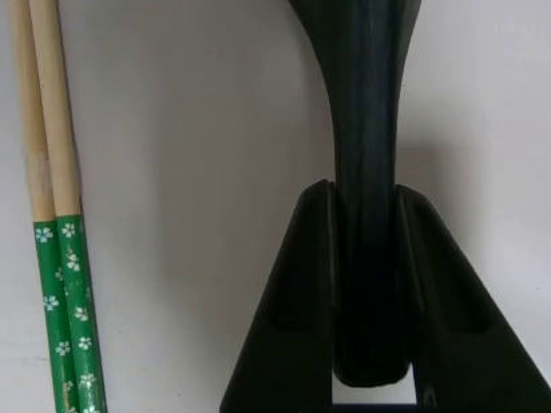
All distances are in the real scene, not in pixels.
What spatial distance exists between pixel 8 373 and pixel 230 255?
0.286ft

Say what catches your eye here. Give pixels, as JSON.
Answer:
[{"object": "black utensil", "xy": [367, 118]}]

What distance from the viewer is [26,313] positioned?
0.528 feet

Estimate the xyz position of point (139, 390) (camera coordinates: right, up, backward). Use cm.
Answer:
(-4.8, -6.6, -16.3)

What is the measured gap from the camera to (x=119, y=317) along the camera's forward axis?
15.9cm

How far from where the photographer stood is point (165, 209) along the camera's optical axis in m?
0.155

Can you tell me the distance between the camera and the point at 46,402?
0.165 m

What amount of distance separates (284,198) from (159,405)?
88mm

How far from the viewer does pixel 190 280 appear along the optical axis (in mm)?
158

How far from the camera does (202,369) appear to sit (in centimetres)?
16.0

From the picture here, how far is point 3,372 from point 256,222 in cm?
10.2

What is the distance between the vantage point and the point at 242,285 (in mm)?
157

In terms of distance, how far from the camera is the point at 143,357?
16.1 centimetres

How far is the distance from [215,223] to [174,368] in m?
0.055

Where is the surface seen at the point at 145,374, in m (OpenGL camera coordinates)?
(-0.046, -0.060, -0.162)
